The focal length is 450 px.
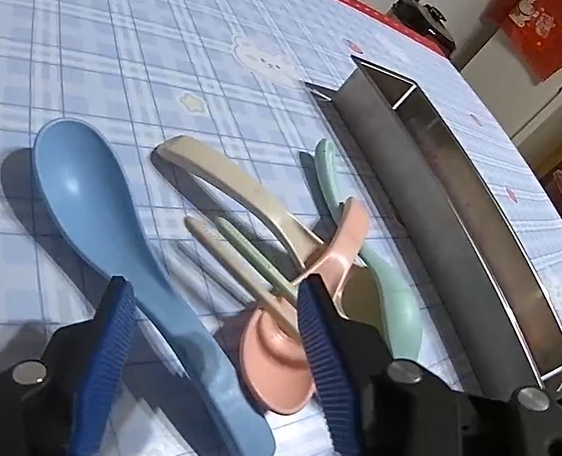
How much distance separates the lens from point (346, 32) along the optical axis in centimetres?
49.6

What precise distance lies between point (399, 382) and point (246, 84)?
0.25 metres

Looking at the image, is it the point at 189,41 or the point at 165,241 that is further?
the point at 189,41

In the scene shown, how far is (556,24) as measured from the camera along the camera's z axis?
1538 millimetres

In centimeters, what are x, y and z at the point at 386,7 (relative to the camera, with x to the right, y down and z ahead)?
(45.0, -86.5, 162.1)

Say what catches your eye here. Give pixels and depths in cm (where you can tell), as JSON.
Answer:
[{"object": "blue spoon", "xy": [138, 287]}, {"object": "beige spoon", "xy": [232, 185], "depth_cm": 19.5}, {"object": "steel tray", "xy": [458, 236], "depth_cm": 26.7}, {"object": "pink spoon", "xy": [289, 345]}, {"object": "green spoon", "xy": [393, 301], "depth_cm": 20.3}]

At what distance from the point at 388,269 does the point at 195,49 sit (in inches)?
7.37

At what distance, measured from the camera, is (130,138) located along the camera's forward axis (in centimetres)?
19.8

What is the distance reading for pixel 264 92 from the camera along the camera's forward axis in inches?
11.65

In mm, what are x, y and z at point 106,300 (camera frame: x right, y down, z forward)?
(-40, 18, 98)

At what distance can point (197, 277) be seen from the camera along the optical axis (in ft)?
0.59

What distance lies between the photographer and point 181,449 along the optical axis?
0.14 metres

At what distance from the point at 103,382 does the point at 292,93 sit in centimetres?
27.3

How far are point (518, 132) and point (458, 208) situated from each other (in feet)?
5.57

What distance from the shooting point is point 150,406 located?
0.14 metres

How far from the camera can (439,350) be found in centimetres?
25.1

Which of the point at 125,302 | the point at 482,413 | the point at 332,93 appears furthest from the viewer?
the point at 332,93

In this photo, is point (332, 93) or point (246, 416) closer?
point (246, 416)
